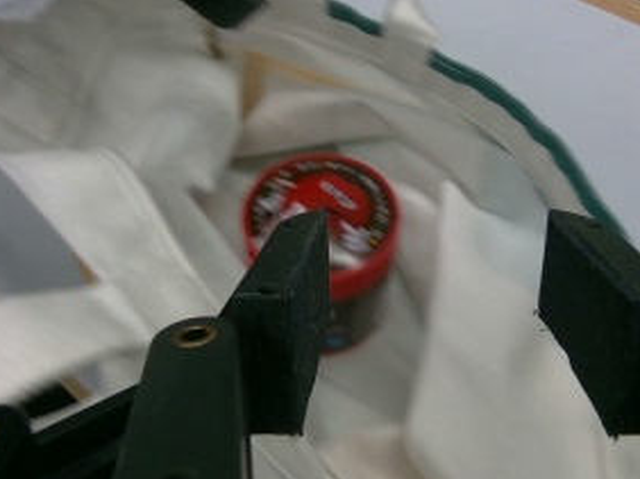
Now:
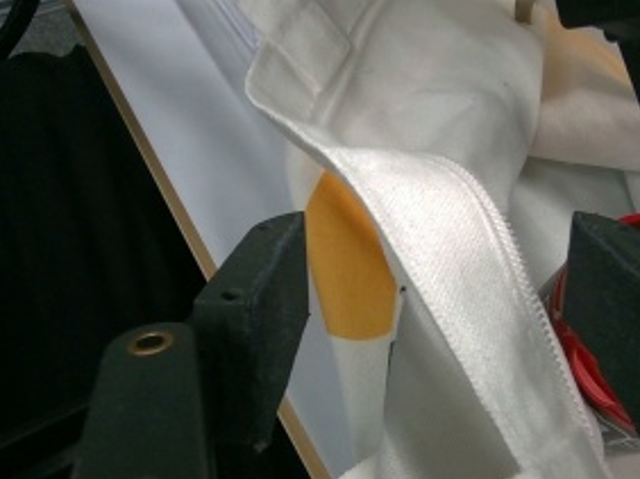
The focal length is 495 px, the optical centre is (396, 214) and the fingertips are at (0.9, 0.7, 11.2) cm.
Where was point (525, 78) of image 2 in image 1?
[219, 94]
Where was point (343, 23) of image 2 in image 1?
[57, 85]
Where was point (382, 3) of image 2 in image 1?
[97, 65]
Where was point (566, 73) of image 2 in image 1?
[263, 87]
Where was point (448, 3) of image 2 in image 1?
[157, 56]
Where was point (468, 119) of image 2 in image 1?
[171, 130]
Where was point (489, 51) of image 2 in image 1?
[190, 82]
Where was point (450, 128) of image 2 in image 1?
[162, 138]
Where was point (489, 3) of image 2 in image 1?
[192, 50]
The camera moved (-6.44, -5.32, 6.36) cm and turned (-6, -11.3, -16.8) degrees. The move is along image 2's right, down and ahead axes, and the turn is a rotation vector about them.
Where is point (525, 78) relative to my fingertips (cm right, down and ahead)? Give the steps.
Match in image 1: (219, 94)
Lens distortion: small
Without the rotation = (219, 94) rotated by (6, 11.3, 16.8) degrees = (366, 12)
Shift in x = 366 − 525 = -159 px
Pixels from centre = 366 − 396 = -30 px
Depth = (focal length × move right − pixels from centre × move ahead) / shift = (495 × (-6.44) − (-30) × 6.36) / (-159) = (-3187.8 − (-190.8)) / (-159) = -2997 / (-159) = 18.8 cm
Right of the camera = (x − centre x) × depth / focal length = (525 − 396) × 18.8 / 495 = 4.9 cm
Down from the camera = (y − centre y) × depth / focal length = (78 − 214) × 18.8 / 495 = -5.2 cm
From the fingertips = (right, down, depth) − fingertips = (4.9, -5.2, 18.8) − (0.9, 0.7, 11.2) = (4.0, -5.9, 7.6) cm
Is that point where the fingertips would close? no
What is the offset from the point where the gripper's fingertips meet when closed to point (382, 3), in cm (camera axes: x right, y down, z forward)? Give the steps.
Match in image 1: (97, 65)
Lens distortion: small
Without the rotation = (97, 65) rotated by (6, 11.3, 16.8) degrees = (265, -42)
Shift in x = 265 − 382 = -117 px
Pixels from centre = 265 − 396 = -131 px
Depth = (focal length × move right − pixels from centre × move ahead) / shift = (495 × (-6.44) − (-131) × 6.36) / (-117) = (-3187.8 − (-833.16)) / (-117) = -2354.64 / (-117) = 20.1 cm
Right of the camera = (x − centre x) × depth / focal length = (382 − 396) × 20.1 / 495 = -0.6 cm
Down from the camera = (y − centre y) × depth / focal length = (3 − 214) × 20.1 / 495 = -8.6 cm
From the fingertips = (right, down, depth) − fingertips = (-0.6, -8.6, 20.1) − (0.9, 0.7, 11.2) = (-1.5, -9.3, 8.9) cm
Is that point where the fingertips would close? no
